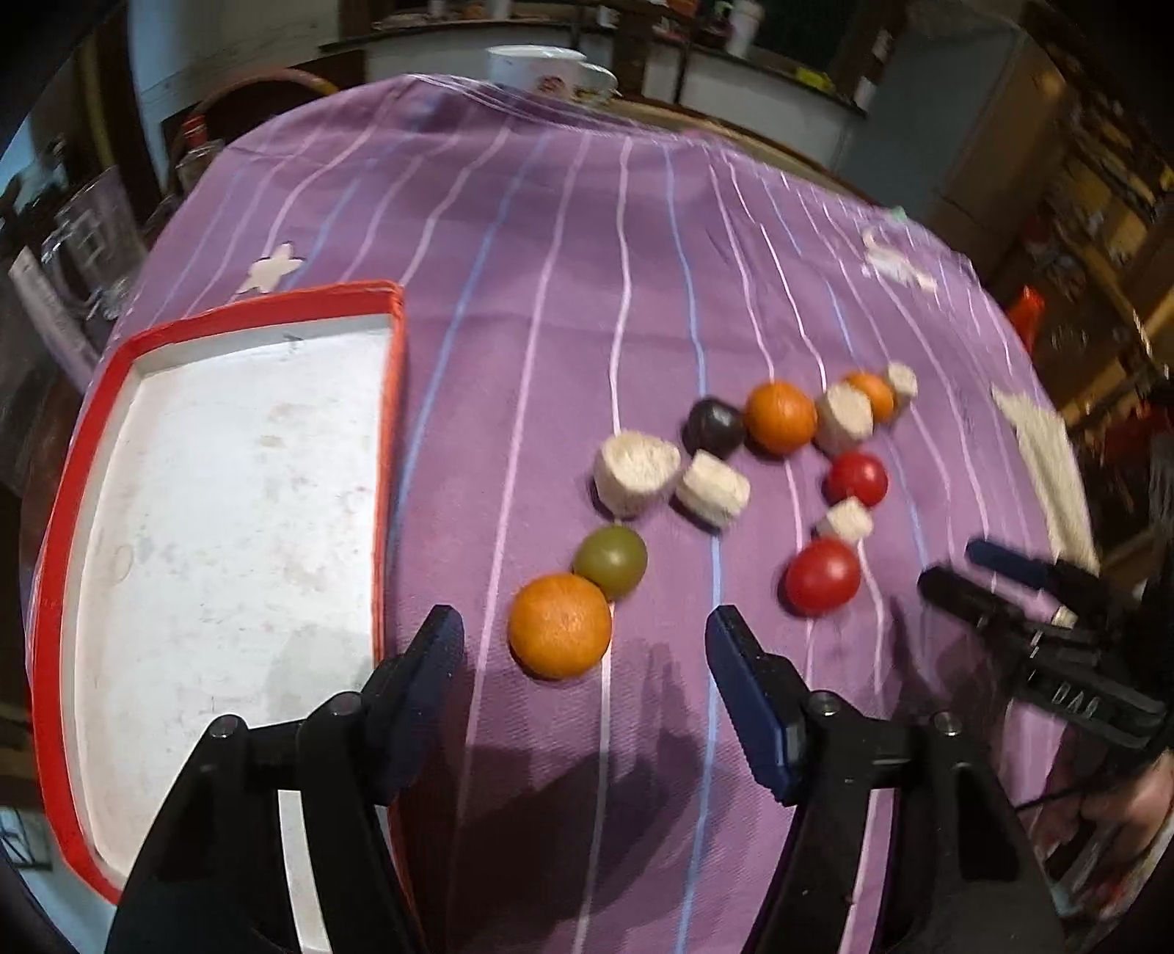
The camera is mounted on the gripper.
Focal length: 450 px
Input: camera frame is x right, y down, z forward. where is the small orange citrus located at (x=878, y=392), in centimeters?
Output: [16.5, -5.8, 21.0]
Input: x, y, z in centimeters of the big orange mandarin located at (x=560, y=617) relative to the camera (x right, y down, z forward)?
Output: [-0.8, 3.9, 13.8]
